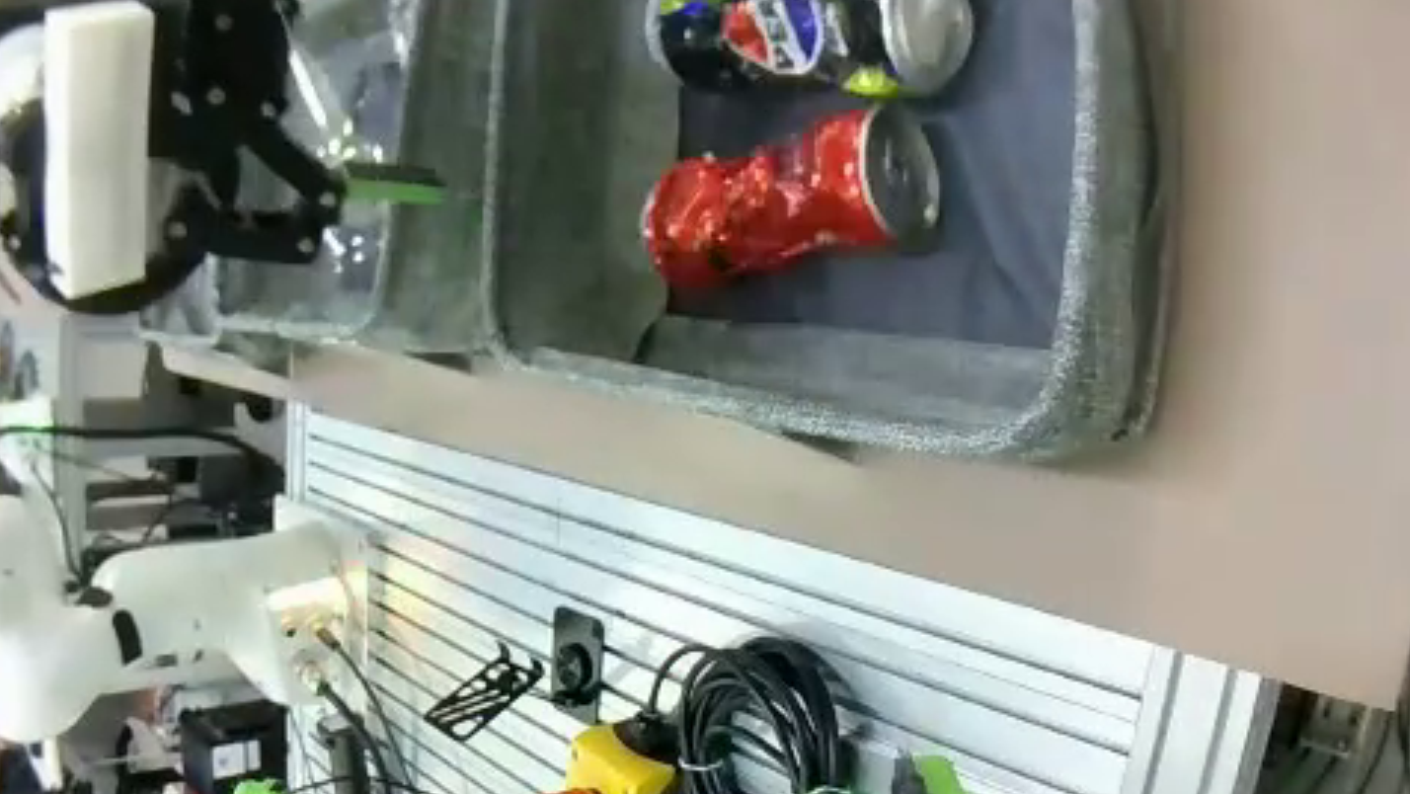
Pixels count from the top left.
Can you estimate how wide the crushed red can near x=857, y=179 actually is, in centimetres?
Answer:
4.6 cm
In this picture, how far from the camera is the crushed red can near x=857, y=179, in centimetres?
Answer:
36.5 cm
